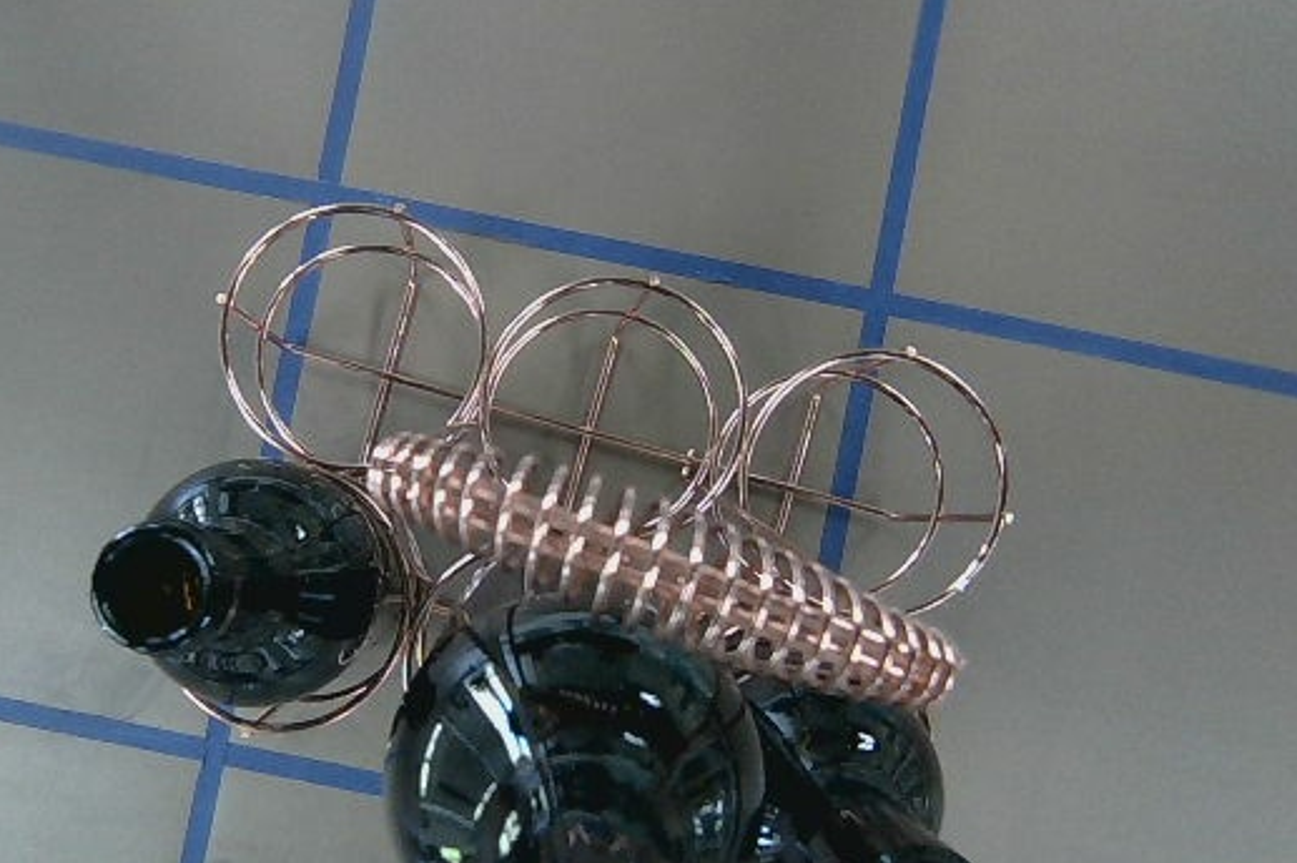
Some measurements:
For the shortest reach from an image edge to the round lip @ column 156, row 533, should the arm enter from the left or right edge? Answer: Left.
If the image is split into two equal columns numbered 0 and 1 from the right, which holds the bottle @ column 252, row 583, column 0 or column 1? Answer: Column 1.
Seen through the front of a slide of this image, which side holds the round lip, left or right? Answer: Left.
